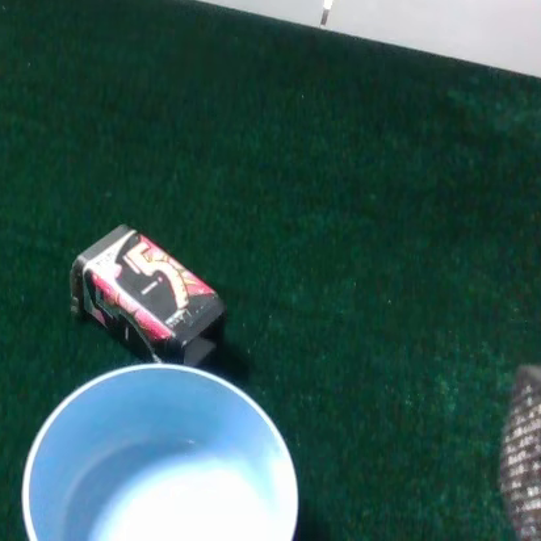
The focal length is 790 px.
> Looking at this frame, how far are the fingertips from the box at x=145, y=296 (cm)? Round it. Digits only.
29
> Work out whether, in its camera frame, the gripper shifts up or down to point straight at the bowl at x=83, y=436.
down
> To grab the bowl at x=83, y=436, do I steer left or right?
left
